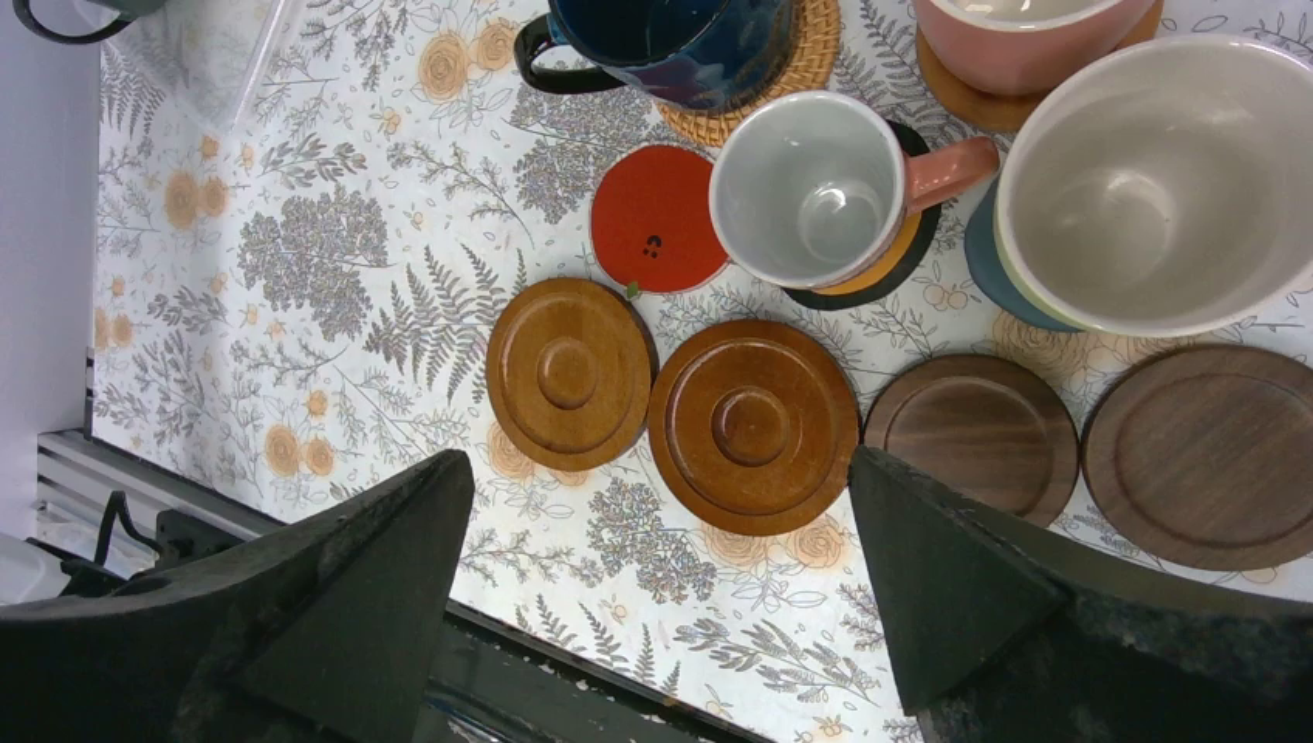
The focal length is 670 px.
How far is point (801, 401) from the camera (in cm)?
32.6
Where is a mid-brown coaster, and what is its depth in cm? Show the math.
Position in the image: (1200, 426)
Edge pixels: (1198, 349), (1198, 567)
Size in the image = 567 − 349 = 218 px
True size ≈ 8.8 cm
Distance from the camera = focal length × true size / size in the image = 670 × 8.8 / 218 = 27.0 cm
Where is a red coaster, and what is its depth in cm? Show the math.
Position in the image: (658, 248)
Edge pixels: (642, 147), (666, 292)
Size in the image = √((666 − 642)² + (292 − 147)²) = 147 px
True size ≈ 7.8 cm
Distance from the camera = focal length × true size / size in the image = 670 × 7.8 / 147 = 35.6 cm
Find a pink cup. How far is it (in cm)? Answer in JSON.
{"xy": [1014, 50], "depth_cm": 20.3}
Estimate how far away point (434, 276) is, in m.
0.425
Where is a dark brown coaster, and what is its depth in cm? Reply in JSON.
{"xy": [968, 418], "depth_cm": 29.7}
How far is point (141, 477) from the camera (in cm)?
57.8
